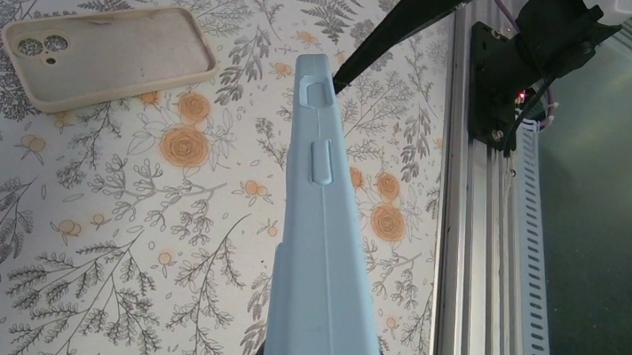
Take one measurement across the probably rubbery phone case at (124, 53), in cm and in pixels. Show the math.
Physical size ≈ 15.2 cm
Opposite edges: (15, 69), (206, 42)
Size in the image = √((206 − 15)² + (69 − 42)²) = 193 px
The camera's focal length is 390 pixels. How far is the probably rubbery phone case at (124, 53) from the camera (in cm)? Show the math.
Distance from the camera = focal length × physical size ÷ size in the image = 390 × 15.2 ÷ 193 = 30.7 cm
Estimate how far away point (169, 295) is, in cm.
28.1
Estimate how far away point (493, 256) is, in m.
0.421
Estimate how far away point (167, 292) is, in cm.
28.1
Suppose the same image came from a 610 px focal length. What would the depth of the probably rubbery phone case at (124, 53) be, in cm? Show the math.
Distance from the camera = focal length × physical size ÷ size in the image = 610 × 15.2 ÷ 193 = 48.0 cm
